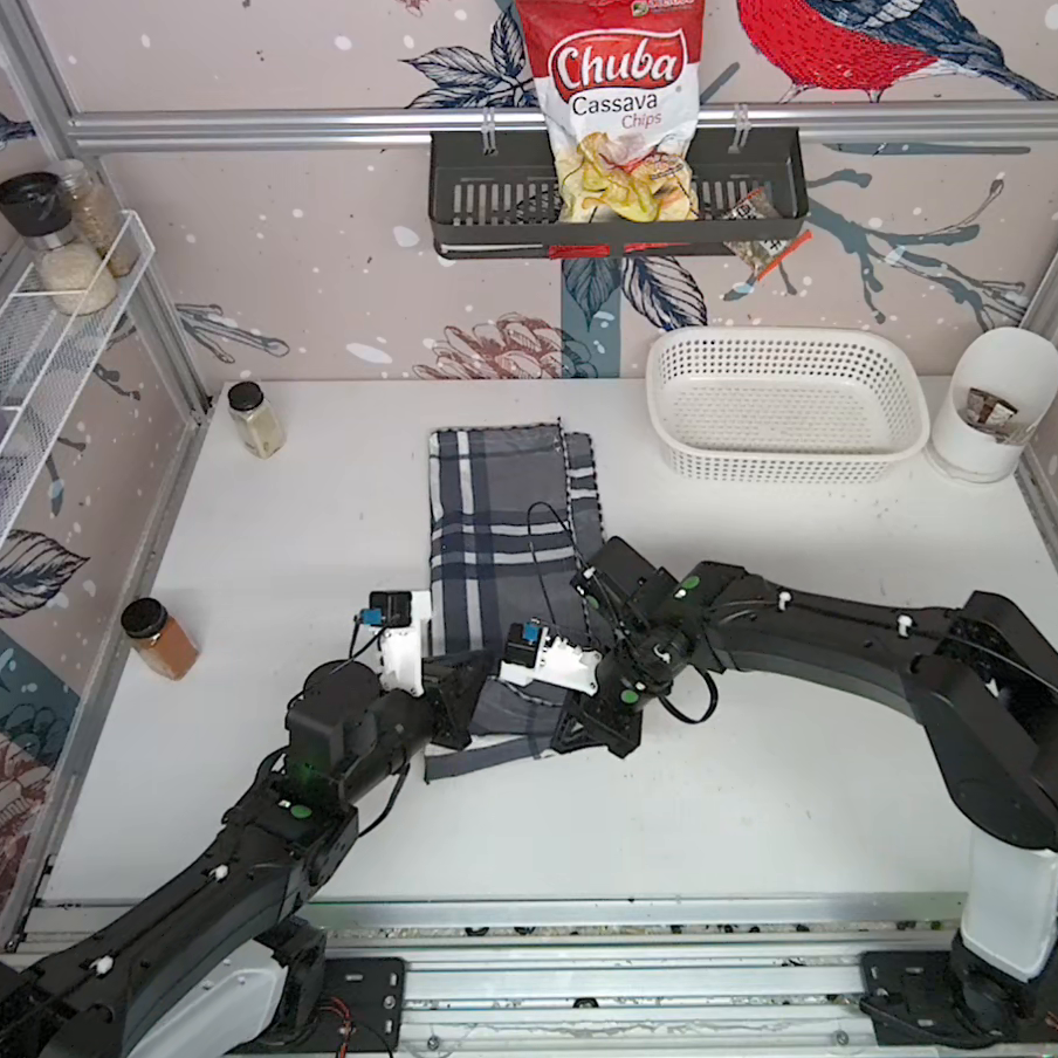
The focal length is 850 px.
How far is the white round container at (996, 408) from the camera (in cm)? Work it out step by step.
Real span ≈ 20.4 cm
Edge pixels: (977, 486), (1016, 330)
Span in pixels = √((1016 − 977)² + (486 − 330)²) = 161 px
Distance from the camera = focal length × real span / span in pixels = 850 × 20.4 / 161 = 107.7 cm
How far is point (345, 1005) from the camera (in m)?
0.742
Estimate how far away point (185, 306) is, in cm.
116.6
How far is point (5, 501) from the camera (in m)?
0.712
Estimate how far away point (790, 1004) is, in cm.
76.3
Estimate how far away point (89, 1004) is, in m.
0.443
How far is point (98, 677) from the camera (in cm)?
101.4
